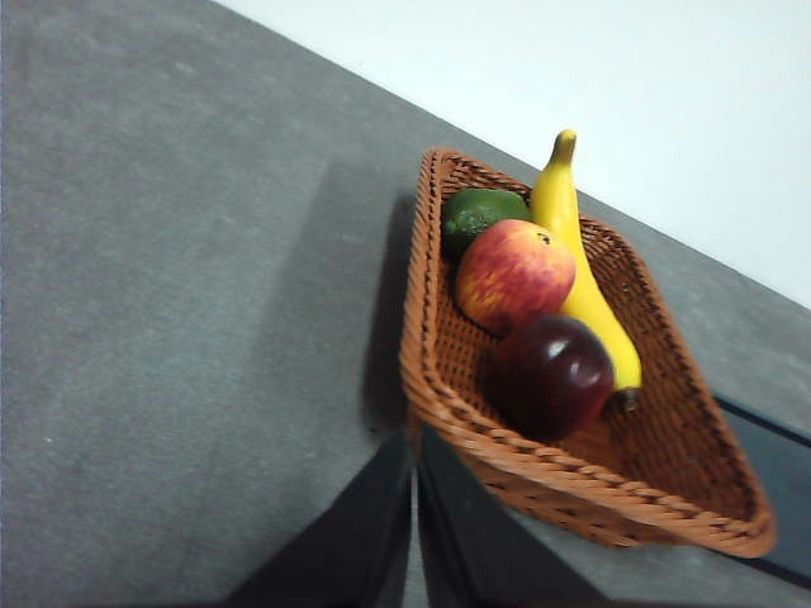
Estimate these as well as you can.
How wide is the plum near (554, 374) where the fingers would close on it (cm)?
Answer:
6.3 centimetres wide.
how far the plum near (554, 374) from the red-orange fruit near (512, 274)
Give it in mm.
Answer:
Somewhere around 75 millimetres.
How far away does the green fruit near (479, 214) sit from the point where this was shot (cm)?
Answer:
Roughly 39.1 centimetres.
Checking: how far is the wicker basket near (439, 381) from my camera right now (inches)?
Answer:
About 9.0 inches.
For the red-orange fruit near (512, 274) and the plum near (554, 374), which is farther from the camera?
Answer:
I think the red-orange fruit.
